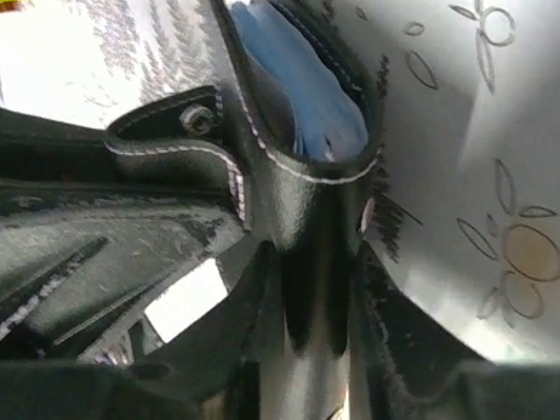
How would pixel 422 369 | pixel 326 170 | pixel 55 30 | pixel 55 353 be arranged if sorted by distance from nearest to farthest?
1. pixel 422 369
2. pixel 326 170
3. pixel 55 353
4. pixel 55 30

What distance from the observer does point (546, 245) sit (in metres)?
0.108

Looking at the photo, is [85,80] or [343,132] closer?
[343,132]

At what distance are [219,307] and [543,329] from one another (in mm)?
62

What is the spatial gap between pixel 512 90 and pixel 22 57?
416 mm

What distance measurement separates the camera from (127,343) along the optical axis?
0.391 metres

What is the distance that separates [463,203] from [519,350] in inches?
1.24

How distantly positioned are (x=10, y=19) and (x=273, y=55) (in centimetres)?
37.2

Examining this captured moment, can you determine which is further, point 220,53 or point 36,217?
point 36,217

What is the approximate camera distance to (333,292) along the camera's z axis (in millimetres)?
127

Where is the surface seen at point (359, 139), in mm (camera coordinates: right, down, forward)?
(15, -13, 112)

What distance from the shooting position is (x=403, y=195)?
0.451 ft

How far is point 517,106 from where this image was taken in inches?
4.08

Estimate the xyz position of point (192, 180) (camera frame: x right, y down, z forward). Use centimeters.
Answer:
(-2.1, -0.7, 15.2)

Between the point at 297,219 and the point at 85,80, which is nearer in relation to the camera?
the point at 297,219

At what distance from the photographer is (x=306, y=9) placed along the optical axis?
13.9cm

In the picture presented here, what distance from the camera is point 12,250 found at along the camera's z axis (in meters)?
0.155

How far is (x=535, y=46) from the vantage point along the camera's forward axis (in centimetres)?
9.7

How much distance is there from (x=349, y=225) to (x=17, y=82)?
0.441 metres

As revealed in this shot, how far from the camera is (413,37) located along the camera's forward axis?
11.9 centimetres

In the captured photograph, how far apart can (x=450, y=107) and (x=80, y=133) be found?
0.106m

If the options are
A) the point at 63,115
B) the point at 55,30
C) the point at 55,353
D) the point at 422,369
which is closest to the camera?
the point at 422,369

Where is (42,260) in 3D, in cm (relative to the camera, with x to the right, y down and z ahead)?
(-5.9, 1.2, 15.8)
